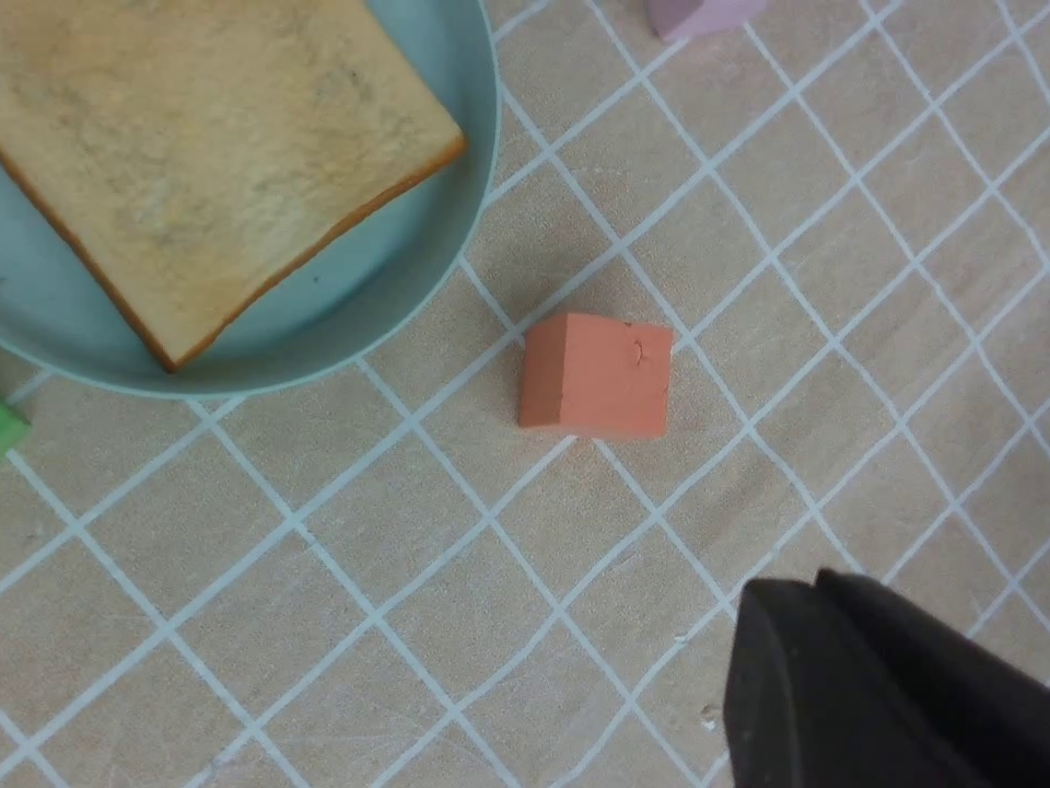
Prompt: Left or right: which way does the orange cube near (595, 379) travel to reach the slice near (207, 127) in this shot?
Response: Left

Prompt: As seen in the frame, should the orange cube near (595, 379) be carried up or down to reach the slice near (207, 127)?
Response: Up

Prompt: Would the gripper, opening to 3.1 cm, be too small for the orange cube near (595, 379)? Yes or no?
Response: Yes

